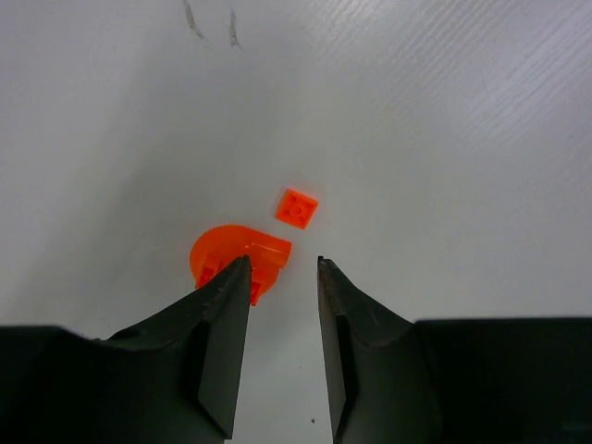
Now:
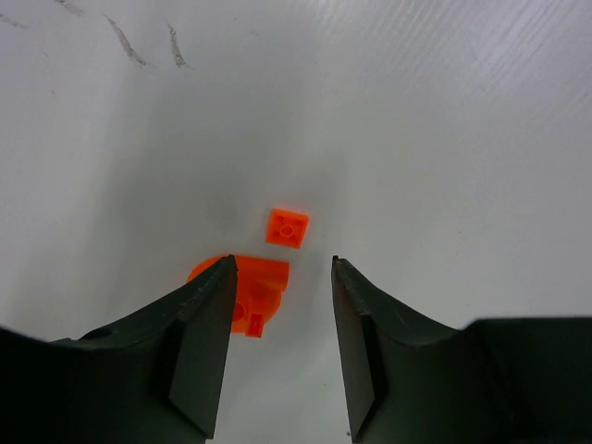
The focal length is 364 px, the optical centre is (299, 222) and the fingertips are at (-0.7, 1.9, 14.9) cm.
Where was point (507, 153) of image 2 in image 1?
[499, 175]
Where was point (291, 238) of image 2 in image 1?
[299, 218]
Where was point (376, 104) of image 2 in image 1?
[394, 112]
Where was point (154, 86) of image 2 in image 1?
[206, 59]
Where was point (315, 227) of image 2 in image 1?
[321, 212]
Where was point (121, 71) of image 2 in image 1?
[180, 40]
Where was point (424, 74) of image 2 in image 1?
[440, 93]
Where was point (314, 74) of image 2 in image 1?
[346, 75]
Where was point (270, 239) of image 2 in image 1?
[280, 216]
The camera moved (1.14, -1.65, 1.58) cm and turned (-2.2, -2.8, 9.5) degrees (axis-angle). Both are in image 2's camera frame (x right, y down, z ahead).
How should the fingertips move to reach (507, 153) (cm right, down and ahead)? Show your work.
Match in image 1: (499, 175)
Lens distortion: small
Without the rotation = (499, 175) rotated by (2.2, 2.8, -9.5) degrees = (512, 124)
Shift in y = 124 - 153 = -29 px
Pixels from centre = 124 - 222 = -98 px
Depth = (focal length · move down - pixels from centre · move ahead) / shift = (364 · (-1.65) - (-98) · 1.58) / (-29) = (-600.6 - (-154.84)) / (-29) = -445.76 / (-29) = 15.4 cm
Right of the camera = (x - centre x) · depth / focal length = (507 - 299) · 15.4 / 364 = 8.8 cm
Down from the camera = (y - centre y) · depth / focal length = (153 - 222) · 15.4 / 364 = -2.9 cm
Offset = (right, down, depth) - fingertips = (8.8, -2.9, 15.4) - (-0.7, 1.9, 14.9) = (9.5, -4.8, 0.5) cm
Between the fingers? no
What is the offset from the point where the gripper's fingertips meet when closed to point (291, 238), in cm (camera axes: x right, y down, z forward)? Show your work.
Match in image 1: (299, 218)
Lens distortion: small
Without the rotation = (299, 218) rotated by (2.2, 2.8, -9.5) degrees = (315, 203)
Shift in y = 203 - 238 = -35 px
Pixels from centre = 203 - 222 = -19 px
Depth = (focal length · move down - pixels from centre · move ahead) / shift = (364 · (-1.65) - (-19) · 1.58) / (-35) = (-600.6 - (-30.02)) / (-35) = -570.58 / (-35) = 16.3 cm
Right of the camera = (x - centre x) · depth / focal length = (291 - 299) · 16.3 / 364 = -0.4 cm
Down from the camera = (y - centre y) · depth / focal length = (238 - 222) · 16.3 / 364 = 0.7 cm
Offset = (right, down, depth) - fingertips = (-0.4, 0.7, 16.3) - (-0.7, 1.9, 14.9) = (0.3, -1.2, 1.4) cm
Between the fingers? no
